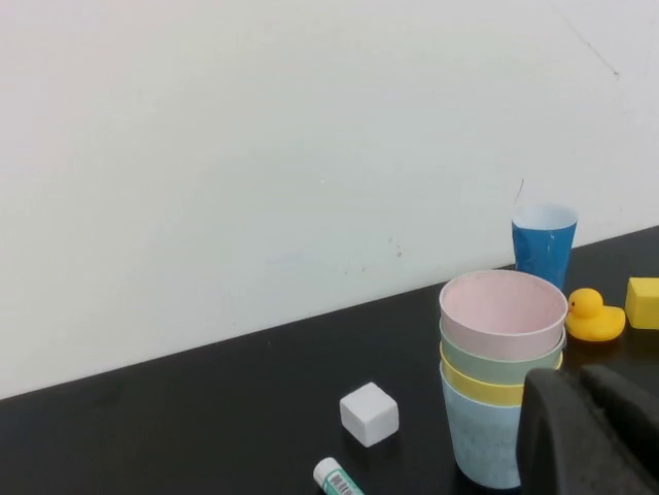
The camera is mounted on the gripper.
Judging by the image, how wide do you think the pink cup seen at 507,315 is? The width of the pink cup seen at 507,315 is 7.5cm.
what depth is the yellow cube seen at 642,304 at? The distance from the camera to the yellow cube seen at 642,304 comes out to 58.8cm.
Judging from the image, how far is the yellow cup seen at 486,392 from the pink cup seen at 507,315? The direct distance between the yellow cup seen at 486,392 and the pink cup seen at 507,315 works out to 6.5cm.
